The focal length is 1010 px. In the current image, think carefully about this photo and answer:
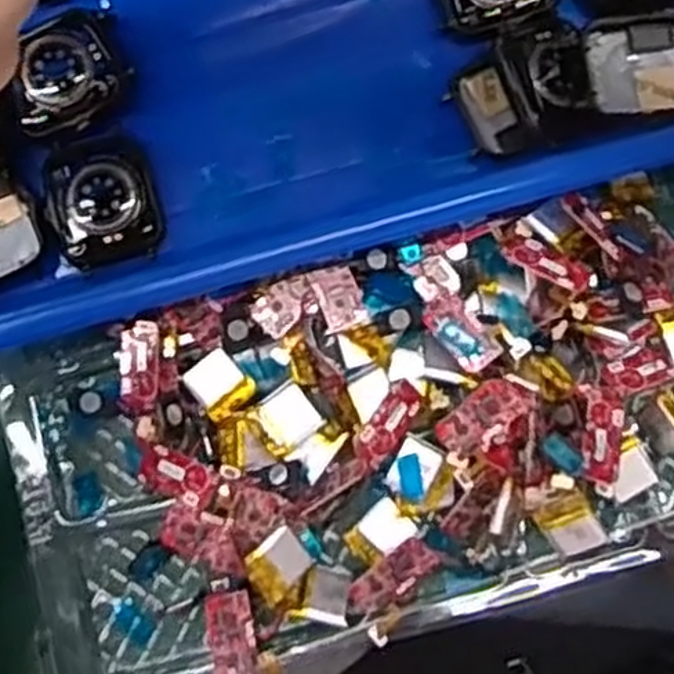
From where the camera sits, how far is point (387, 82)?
352mm

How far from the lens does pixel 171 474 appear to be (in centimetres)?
34.0

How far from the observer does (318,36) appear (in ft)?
1.16

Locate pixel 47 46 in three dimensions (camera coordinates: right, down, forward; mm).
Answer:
(-96, -96, 324)

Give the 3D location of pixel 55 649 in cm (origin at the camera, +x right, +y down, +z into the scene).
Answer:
(-9.1, 10.1, 33.4)

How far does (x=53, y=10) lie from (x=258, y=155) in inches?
3.46

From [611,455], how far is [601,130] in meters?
0.11

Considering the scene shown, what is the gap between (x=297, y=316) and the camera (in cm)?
34.0

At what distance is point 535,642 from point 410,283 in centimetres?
19.3

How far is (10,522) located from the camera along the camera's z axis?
0.34 m

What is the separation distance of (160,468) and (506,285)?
0.13m

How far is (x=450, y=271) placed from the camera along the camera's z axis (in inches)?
13.69

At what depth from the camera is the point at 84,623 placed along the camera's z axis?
33.9 cm

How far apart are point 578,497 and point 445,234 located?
0.324 ft

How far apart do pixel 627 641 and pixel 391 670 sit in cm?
10.3

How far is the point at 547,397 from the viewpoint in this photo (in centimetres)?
34.7

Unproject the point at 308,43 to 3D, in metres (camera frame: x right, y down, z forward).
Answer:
(-0.010, -0.105, 0.354)

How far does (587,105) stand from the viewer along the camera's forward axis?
1.104 feet
